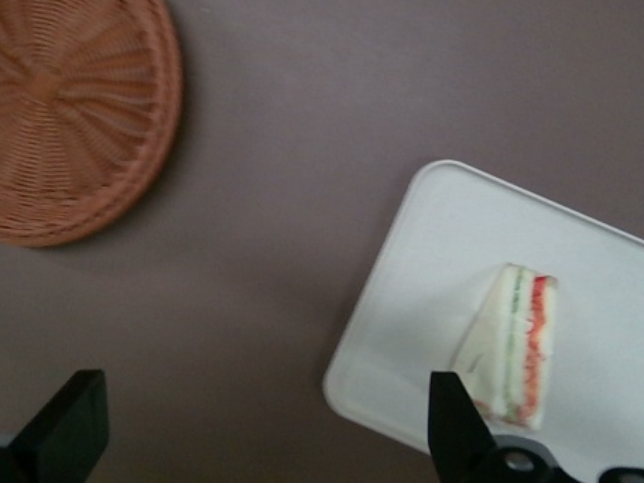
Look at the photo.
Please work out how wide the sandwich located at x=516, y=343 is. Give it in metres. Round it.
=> ~0.08 m
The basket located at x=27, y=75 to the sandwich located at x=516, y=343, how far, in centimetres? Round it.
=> ~52 cm
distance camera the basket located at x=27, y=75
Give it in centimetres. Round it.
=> ~52 cm
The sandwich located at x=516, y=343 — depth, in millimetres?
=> ~501 mm
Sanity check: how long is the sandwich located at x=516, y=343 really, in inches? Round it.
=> ~6 in
